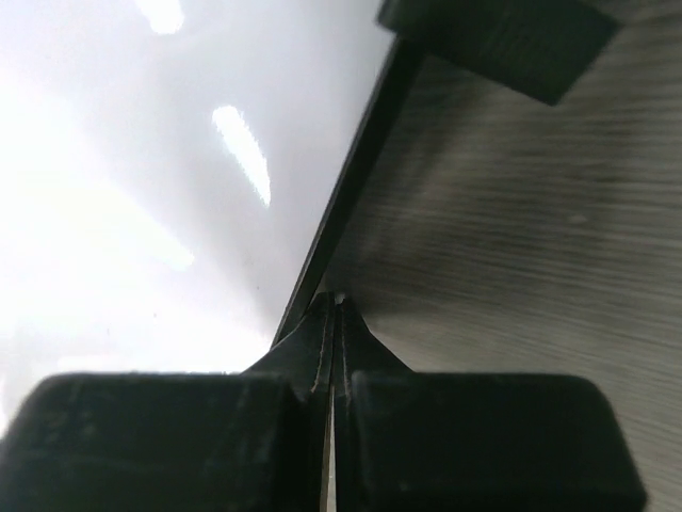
The whiteboard at pixel (x=128, y=212) closer than the spot at pixel (x=117, y=50)?
a) No b) Yes
Answer:
a) No
Tell me the distance from the viewpoint to the spot at pixel (x=664, y=238).
a) 2.3 centimeters b) 8.3 centimeters c) 4.4 centimeters
Answer:
b) 8.3 centimeters
Please tell me the depth of the spot at pixel (x=505, y=108) as seen from the camera.
a) 8.8 centimeters b) 4.5 centimeters
Answer:
a) 8.8 centimeters
Does the spot at pixel (x=578, y=111) or the spot at pixel (x=48, y=153) sit farther from the camera?
a) the spot at pixel (x=578, y=111) b) the spot at pixel (x=48, y=153)
Answer:
b) the spot at pixel (x=48, y=153)
how far away is the spot at pixel (x=578, y=111) from the whiteboard at pixel (x=128, y=212)
a) 15.5 centimeters b) 8.2 centimeters
Answer:
a) 15.5 centimeters
Measure the spot at pixel (x=505, y=108) to the spot at pixel (x=48, y=153), straight line.
a) 16.8 centimeters b) 28.3 centimeters
Answer:
a) 16.8 centimeters
Please identify which of the spot at pixel (x=616, y=78) and the spot at pixel (x=534, y=262) is nearest the camera.
a) the spot at pixel (x=616, y=78) b) the spot at pixel (x=534, y=262)
Answer:
a) the spot at pixel (x=616, y=78)
